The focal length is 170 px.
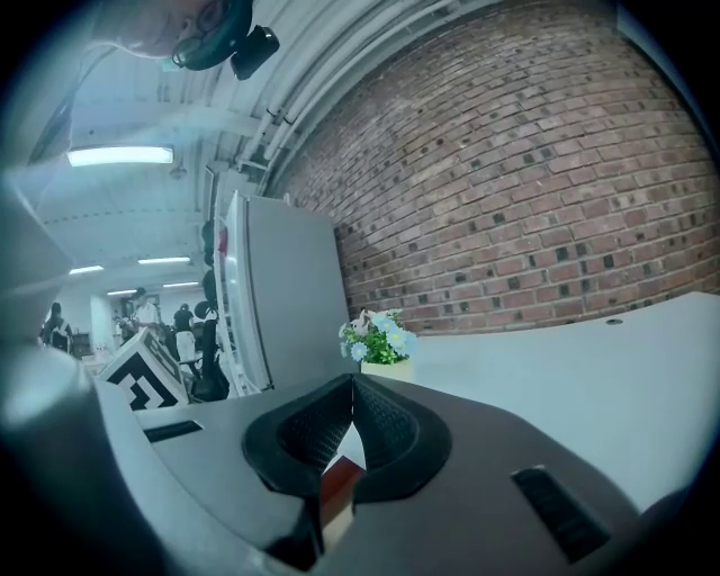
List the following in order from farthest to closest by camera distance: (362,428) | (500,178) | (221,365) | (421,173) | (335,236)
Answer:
1. (221,365)
2. (335,236)
3. (421,173)
4. (500,178)
5. (362,428)

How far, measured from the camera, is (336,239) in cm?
104.0

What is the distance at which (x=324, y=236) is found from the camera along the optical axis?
0.902 m

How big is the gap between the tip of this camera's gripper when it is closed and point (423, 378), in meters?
0.351

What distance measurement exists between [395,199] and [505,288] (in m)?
0.599

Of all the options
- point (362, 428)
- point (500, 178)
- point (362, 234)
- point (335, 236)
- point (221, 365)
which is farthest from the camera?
point (221, 365)

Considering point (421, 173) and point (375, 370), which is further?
point (421, 173)

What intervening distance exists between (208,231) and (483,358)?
68.72 inches

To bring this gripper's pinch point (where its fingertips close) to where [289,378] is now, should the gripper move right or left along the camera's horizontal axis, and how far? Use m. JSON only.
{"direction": "left", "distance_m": 0.283}

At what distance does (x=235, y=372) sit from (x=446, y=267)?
1.268 meters

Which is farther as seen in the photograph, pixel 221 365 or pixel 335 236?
pixel 221 365

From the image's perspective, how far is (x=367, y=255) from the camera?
89.1cm

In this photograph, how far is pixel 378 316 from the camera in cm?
36.0

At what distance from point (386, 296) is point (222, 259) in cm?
102.5

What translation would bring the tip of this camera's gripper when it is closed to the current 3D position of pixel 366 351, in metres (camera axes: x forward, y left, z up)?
(0.205, -0.021, -0.070)

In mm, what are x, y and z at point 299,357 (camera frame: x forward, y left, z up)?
(683, 257, -303)

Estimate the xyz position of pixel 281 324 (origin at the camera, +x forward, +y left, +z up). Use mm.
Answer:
(656, 318, -154)

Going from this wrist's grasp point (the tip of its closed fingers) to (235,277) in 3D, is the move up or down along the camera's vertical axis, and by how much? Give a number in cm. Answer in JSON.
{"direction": "up", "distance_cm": 9.3}

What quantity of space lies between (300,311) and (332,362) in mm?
306

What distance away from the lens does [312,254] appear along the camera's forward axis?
827 mm

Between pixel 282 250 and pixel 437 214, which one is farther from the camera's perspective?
pixel 282 250

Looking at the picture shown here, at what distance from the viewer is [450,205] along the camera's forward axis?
0.583m

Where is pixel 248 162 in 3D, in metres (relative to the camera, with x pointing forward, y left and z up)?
(1.276, 1.099, 1.237)

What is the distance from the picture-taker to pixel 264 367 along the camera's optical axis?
57.3cm

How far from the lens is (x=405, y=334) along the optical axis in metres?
0.290

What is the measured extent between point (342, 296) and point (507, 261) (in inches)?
30.13

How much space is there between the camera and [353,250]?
37.50 inches
